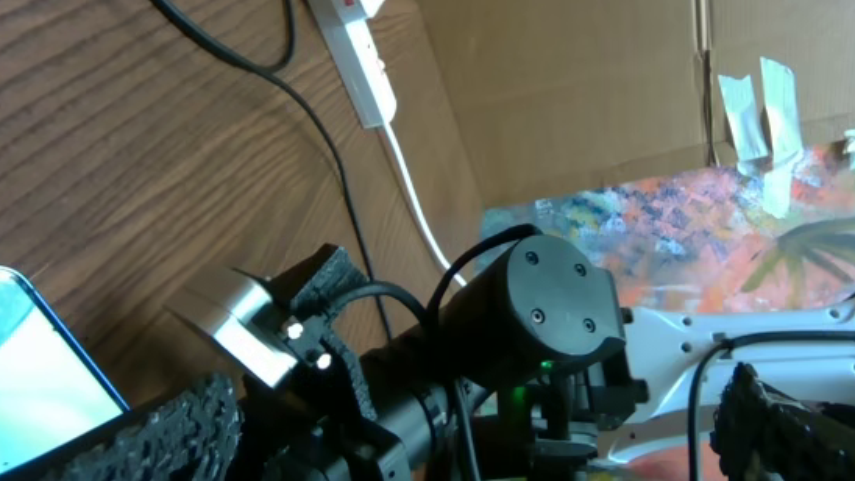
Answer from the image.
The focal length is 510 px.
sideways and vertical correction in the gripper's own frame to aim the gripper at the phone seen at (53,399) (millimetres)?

Move the gripper 121mm to the left and 35mm down.

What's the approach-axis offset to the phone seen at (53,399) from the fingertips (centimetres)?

About 3.4cm along the axis.

